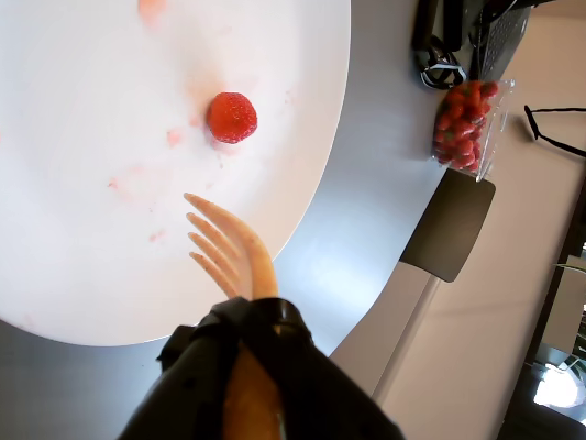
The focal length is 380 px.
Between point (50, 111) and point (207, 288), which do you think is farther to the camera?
point (207, 288)

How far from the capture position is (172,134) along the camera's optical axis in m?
0.20

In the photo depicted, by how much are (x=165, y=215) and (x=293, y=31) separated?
0.14 m

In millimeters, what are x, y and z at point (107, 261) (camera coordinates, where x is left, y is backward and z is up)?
(90, -179, -20)

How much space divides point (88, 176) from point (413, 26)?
344 millimetres

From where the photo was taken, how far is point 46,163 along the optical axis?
5.81 inches

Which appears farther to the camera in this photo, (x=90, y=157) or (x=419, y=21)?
(x=419, y=21)

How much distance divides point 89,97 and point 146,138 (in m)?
0.03

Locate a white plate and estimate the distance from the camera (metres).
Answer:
(62, 232), 0.158 metres

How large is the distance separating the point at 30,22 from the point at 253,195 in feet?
0.52

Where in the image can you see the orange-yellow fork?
(228, 251)

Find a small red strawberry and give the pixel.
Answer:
(233, 118)

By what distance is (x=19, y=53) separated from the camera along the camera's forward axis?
130 millimetres

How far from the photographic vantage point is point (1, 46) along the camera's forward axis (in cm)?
12.5

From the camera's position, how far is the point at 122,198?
0.18 m

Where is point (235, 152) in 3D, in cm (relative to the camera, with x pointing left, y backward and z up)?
(3.6, -24.2, 4.3)

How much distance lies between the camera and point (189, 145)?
0.21 m

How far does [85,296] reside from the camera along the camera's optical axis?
0.557 feet

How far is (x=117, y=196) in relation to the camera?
17.7 centimetres
